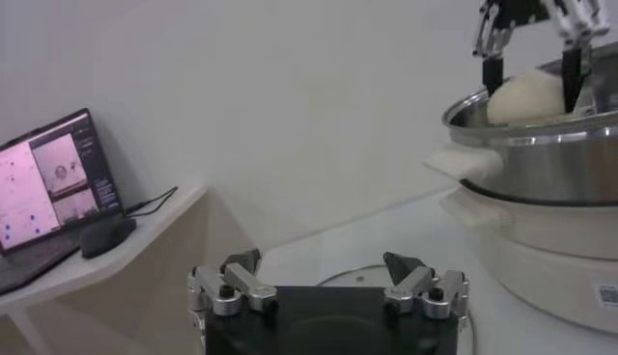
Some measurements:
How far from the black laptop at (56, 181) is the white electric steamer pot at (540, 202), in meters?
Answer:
0.908
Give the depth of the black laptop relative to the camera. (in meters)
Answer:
0.726
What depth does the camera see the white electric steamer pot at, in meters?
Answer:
0.276
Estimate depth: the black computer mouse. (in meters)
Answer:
0.491
